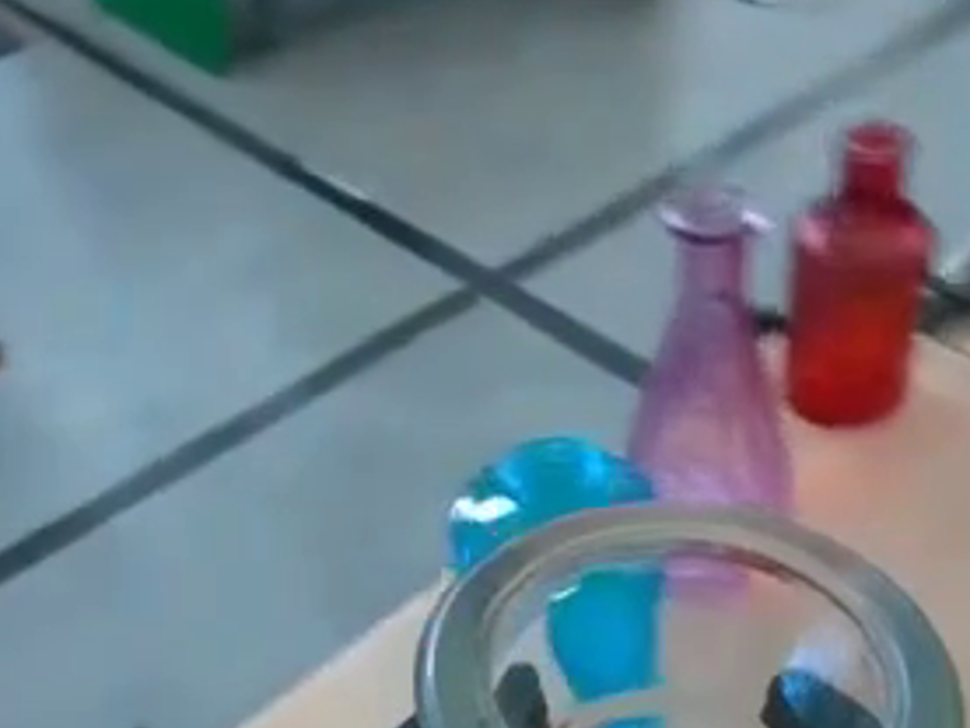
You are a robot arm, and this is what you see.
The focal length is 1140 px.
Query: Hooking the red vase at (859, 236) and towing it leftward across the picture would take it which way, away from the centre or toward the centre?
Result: toward the centre
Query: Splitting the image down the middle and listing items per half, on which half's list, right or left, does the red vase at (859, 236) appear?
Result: right
